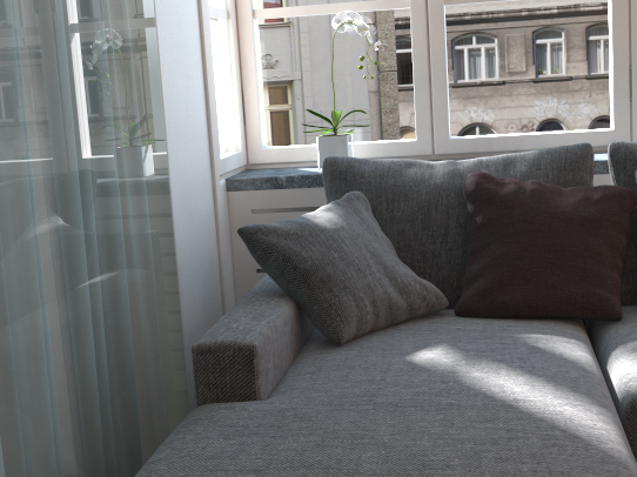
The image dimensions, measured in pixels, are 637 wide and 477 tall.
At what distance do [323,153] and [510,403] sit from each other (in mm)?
1590

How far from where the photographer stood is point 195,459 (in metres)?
1.96

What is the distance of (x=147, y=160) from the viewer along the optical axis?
2.75 m

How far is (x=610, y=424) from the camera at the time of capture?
81.1 inches

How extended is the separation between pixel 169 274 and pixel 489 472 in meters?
1.35

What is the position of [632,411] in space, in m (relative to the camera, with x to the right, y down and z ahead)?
(0.68, 0.38, 2.26)

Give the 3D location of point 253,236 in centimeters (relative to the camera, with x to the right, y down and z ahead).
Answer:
(-18, 0, 281)

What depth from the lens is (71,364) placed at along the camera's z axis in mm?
2201

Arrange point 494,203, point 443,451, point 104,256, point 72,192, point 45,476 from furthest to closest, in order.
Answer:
point 494,203, point 104,256, point 72,192, point 45,476, point 443,451

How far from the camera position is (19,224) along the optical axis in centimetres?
199

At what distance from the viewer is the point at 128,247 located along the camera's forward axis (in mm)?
2580

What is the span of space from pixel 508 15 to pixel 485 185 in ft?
187

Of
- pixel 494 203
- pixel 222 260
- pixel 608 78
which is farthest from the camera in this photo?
pixel 608 78

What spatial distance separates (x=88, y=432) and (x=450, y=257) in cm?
124

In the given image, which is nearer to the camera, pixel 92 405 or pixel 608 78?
pixel 92 405

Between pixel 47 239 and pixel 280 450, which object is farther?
pixel 47 239

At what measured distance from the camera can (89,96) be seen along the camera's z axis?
93.2 inches

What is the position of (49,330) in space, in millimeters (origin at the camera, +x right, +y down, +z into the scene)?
(-544, 187, 2103)

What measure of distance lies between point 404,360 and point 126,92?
96 cm

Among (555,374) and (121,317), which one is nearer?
(555,374)

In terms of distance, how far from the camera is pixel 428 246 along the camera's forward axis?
3063 millimetres

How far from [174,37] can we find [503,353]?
4.35 ft

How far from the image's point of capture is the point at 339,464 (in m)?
1.87
